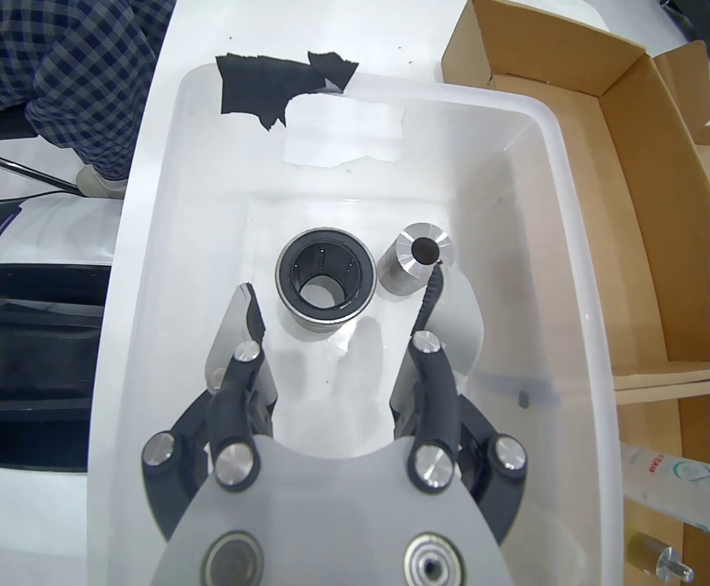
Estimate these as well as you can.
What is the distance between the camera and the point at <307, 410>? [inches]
7.1
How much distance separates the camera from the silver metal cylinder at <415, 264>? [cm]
15.9
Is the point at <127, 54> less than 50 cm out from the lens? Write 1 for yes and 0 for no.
1
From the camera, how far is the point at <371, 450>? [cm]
17.9
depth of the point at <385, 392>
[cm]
18.9
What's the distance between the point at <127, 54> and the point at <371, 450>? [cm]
50.3
